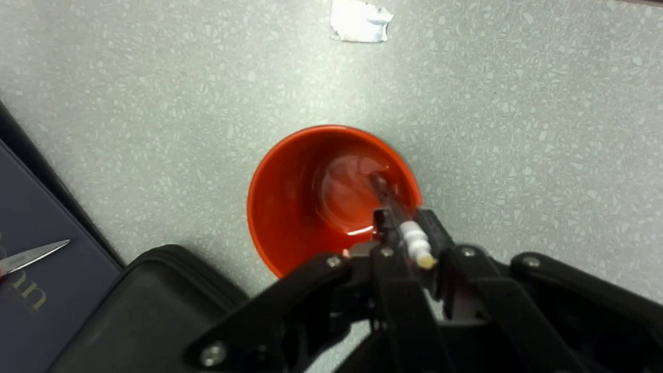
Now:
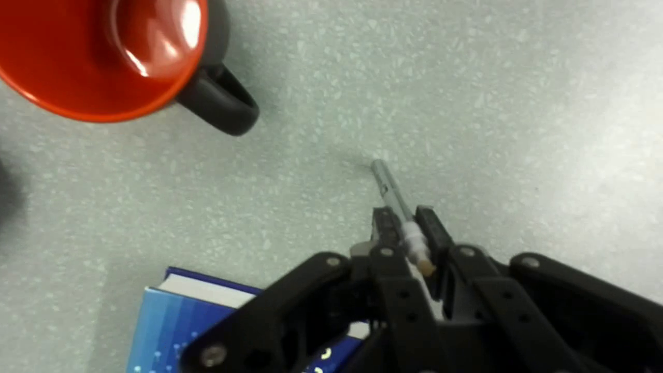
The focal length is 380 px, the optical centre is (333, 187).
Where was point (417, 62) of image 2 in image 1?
[645, 229]
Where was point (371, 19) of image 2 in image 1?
[591, 191]
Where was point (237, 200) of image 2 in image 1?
hidden
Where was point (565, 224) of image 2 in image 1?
out of view
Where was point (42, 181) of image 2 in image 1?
hidden
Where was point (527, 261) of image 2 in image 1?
on the gripper
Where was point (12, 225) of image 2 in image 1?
hidden
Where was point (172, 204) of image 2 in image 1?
hidden
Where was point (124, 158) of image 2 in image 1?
hidden
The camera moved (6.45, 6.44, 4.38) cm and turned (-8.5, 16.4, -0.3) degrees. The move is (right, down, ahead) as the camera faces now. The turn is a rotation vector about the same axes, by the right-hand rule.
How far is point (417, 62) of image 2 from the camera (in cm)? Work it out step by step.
Same point in image 1: (645, 229)
Lens distortion: small
With the camera's turn undone = (645, 229) rotated by (8.5, -16.4, 0.3) degrees = (493, 171)
Disparity in y = 171 - 62 = 109 px
Pixels from centre = 171 - 187 = -16 px
Depth = (focal length × move down - pixels from centre × move ahead) / disparity = (380 × 6.44 - (-16) × 4.38) / 109 = (2447.2 - (-70.08)) / 109 = 2517.28 / 109 = 23.1 cm
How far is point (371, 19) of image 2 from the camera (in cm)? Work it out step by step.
Same point in image 1: (591, 191)
Lens distortion: small
With the camera's turn undone = (591, 191) rotated by (8.5, -16.4, 0.3) degrees = (456, 138)
Disparity in y = 138 - 19 = 119 px
Pixels from centre = 138 - 187 = -49 px
Depth = (focal length × move down - pixels from centre × move ahead) / disparity = (380 × 6.44 - (-49) × 4.38) / 119 = (2447.2 - (-214.62)) / 119 = 2661.82 / 119 = 22.4 cm
